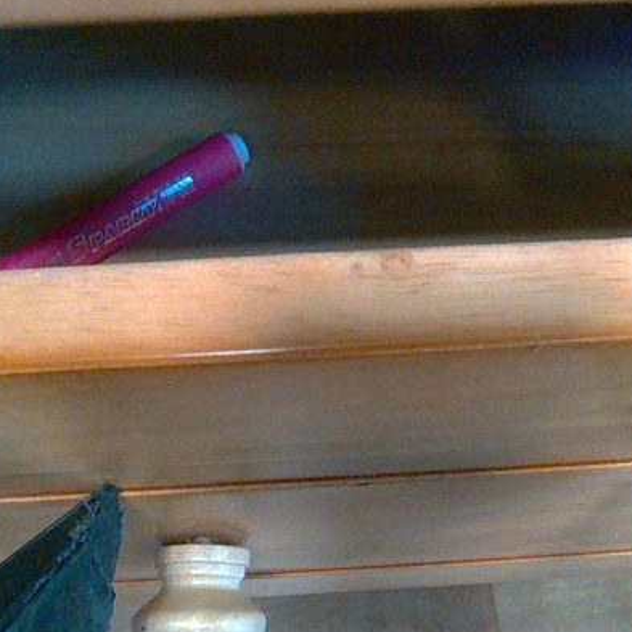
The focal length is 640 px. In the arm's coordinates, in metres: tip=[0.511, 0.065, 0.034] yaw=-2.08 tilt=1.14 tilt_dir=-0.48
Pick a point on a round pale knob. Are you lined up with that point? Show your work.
Round pale knob: at (201, 600)
Spot straight below the gripper: (373, 500)
Gap right in the picture ≈ -0.029 m
Gap up in the picture ≈ -0.012 m
Picture right, in the arm's axes = (cos(yaw), sin(yaw)) = (cos(-2.08), sin(-2.08)) = (-0.487, -0.873)
Picture up, in the arm's axes = (-sin(yaw), cos(yaw)) = (0.873, -0.487)
Move = gap right × picture right + gap up × picture up = -0.029 × (-0.487, -0.873) + (-0.012) × (0.873, -0.487) = (0.004, 0.031) m
Target = tip + move = (0.511, 0.065) + (0.004, 0.031) = (0.515, 0.096) m
Distance to move = √(0.004² + 0.031²) = 0.031 m
Lined up (within 0.02 m)? 0.031 ≥ 0.02, so no
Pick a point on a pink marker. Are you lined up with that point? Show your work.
Pink marker: at (131, 205)
Spot straight below the gripper: (373, 500)
Gap right in the picture ≈ -0.073 m
Gap up in the picture ≈ 0.116 m
Picture right, in the arm's axes = (cos(yaw), sin(yaw)) = (cos(-2.08), sin(-2.08)) = (-0.487, -0.873)
Picture up, in the arm's axes = (-sin(yaw), cos(yaw)) = (0.873, -0.487)
Move = gap right × picture right + gap up × picture up = -0.073 × (-0.487, -0.873) + 0.116 × (0.873, -0.487) = (0.137, 0.007) m
Target = tip + move = (0.511, 0.065) + (0.137, 0.007) = (0.648, 0.072) m
Distance to move = √(0.137² + 0.007²) = 0.137 m
Lined up (within 0.02 m)? 0.137 ≥ 0.02, so no
